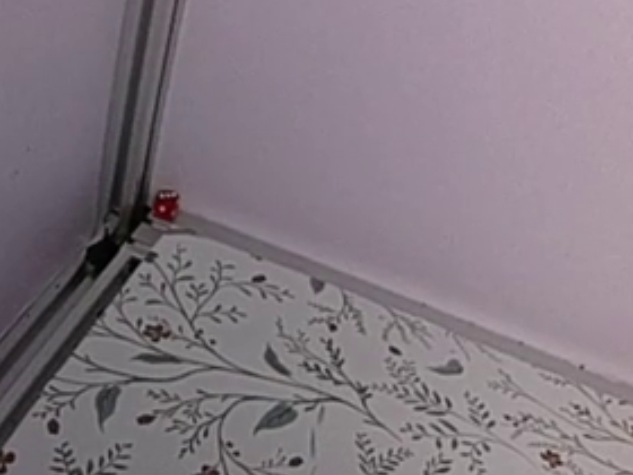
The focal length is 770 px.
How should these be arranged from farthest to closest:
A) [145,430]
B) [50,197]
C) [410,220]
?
[410,220] → [50,197] → [145,430]

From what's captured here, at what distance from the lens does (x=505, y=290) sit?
0.56m

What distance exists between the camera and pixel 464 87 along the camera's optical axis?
0.49 meters

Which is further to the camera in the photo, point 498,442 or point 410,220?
point 410,220

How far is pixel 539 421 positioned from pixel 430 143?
198mm

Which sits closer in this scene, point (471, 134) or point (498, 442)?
point (498, 442)

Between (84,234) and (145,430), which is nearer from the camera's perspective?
(145,430)

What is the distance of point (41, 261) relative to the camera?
1.632 feet

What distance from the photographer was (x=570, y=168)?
0.50 metres

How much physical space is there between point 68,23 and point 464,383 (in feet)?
1.09

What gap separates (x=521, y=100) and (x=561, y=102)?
0.03 m

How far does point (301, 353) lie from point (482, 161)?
6.97 inches

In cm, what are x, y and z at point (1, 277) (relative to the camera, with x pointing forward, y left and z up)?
(44.4, 19.2, -2.2)

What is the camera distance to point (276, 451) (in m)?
0.41

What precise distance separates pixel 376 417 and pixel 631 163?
23.8 centimetres

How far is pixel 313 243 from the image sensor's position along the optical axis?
1.892 feet

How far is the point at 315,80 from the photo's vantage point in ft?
1.68

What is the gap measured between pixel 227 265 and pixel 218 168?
0.263ft

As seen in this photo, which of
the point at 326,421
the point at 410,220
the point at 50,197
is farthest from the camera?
the point at 410,220

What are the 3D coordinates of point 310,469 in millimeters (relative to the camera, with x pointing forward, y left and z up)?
(405, 2, -125)

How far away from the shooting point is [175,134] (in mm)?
558

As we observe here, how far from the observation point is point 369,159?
533 mm

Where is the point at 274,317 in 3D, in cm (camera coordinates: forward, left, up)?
(49.8, 2.7, -5.2)
